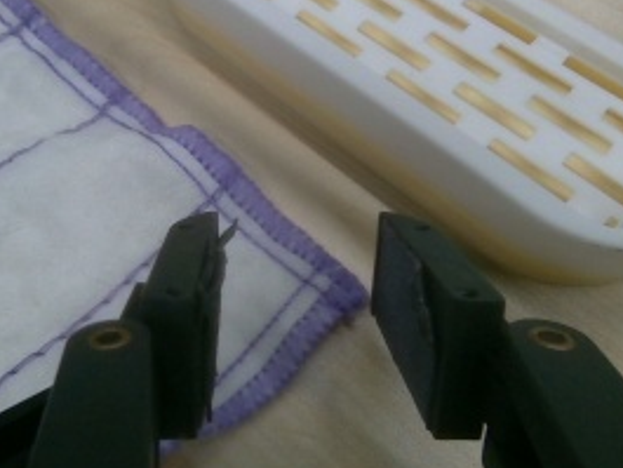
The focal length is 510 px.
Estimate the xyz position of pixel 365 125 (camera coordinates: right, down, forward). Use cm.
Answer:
(1.3, -2.7, 12.8)

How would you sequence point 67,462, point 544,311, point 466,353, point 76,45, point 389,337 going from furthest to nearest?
point 76,45 > point 544,311 > point 389,337 > point 466,353 > point 67,462

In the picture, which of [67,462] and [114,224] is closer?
[67,462]

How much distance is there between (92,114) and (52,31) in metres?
0.04

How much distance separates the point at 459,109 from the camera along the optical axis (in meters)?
0.14

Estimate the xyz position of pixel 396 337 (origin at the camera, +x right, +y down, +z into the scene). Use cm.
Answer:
(1.4, 1.8, 9.2)

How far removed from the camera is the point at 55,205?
130 millimetres

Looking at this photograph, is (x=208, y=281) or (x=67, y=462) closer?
(x=67, y=462)

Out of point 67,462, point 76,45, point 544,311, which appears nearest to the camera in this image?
point 67,462

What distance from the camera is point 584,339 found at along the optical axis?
0.07 metres

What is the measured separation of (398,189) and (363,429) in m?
0.06

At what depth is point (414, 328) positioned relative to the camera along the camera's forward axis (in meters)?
0.08

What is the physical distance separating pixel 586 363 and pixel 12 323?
0.12 m

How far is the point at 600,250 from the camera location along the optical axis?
0.366ft

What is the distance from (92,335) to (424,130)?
3.29 inches

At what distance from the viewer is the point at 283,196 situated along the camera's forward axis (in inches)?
5.35

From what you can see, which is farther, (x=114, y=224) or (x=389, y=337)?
(x=114, y=224)

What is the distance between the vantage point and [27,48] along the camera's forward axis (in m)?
0.15

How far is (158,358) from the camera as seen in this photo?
71 millimetres

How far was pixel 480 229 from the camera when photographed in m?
0.13

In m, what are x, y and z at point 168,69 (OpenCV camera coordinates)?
(-0.043, -0.050, 0.149)

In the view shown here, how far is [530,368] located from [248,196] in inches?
3.37

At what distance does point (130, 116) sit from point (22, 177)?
0.113ft
